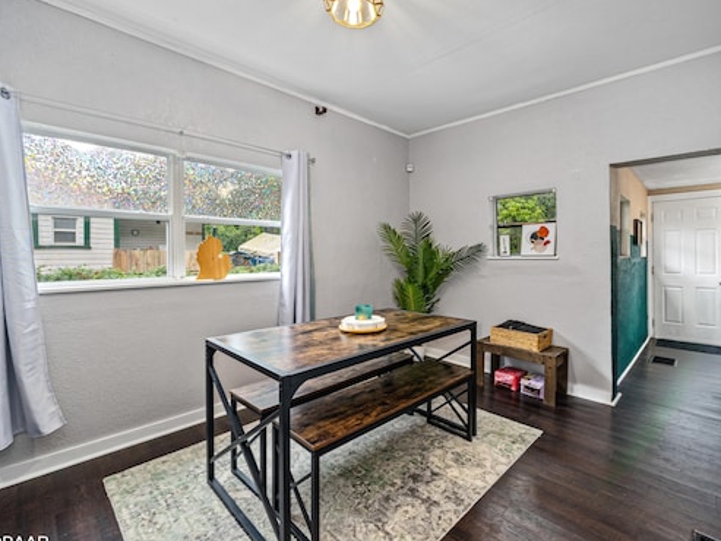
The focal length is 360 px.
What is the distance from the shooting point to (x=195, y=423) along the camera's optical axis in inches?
113

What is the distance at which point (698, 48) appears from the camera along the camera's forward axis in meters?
2.23

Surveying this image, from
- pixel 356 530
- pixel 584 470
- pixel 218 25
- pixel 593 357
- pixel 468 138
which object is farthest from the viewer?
pixel 468 138

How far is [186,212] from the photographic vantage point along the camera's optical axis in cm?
286

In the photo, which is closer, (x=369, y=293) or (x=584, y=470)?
(x=584, y=470)

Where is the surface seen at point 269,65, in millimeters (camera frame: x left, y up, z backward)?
(684, 1610, -2849)

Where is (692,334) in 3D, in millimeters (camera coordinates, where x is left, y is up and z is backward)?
(-4725, -905, -4606)

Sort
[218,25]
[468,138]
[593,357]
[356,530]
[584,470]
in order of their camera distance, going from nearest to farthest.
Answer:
[356,530]
[584,470]
[218,25]
[593,357]
[468,138]

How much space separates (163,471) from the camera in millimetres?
2273

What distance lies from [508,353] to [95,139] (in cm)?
342

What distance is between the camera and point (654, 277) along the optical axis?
4.97 metres

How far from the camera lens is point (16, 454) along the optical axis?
7.42 feet

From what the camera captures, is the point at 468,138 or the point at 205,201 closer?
the point at 205,201

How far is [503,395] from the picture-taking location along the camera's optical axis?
10.2 ft

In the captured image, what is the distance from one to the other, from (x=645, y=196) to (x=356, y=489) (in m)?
5.56

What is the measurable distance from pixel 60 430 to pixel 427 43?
3384 millimetres

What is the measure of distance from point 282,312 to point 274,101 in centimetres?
182

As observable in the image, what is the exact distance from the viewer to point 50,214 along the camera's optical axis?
238cm

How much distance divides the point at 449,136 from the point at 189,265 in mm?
2938

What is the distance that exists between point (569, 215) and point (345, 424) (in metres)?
2.64

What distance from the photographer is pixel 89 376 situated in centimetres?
244

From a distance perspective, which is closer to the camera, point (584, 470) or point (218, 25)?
point (584, 470)

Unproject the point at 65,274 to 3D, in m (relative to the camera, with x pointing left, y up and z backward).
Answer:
(1.79, -0.02, -2.43)
